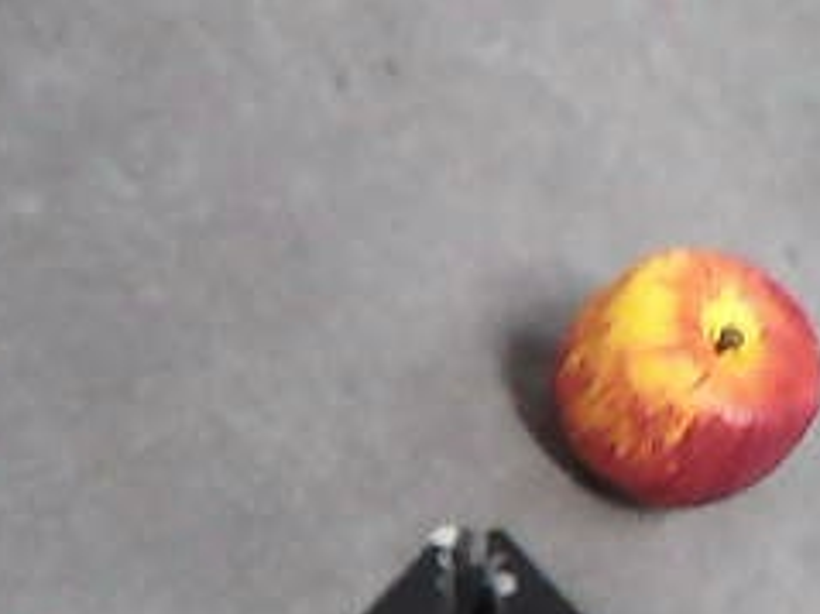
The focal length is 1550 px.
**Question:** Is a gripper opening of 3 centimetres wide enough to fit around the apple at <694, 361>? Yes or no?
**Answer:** No.

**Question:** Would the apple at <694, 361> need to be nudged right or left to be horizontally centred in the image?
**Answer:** left

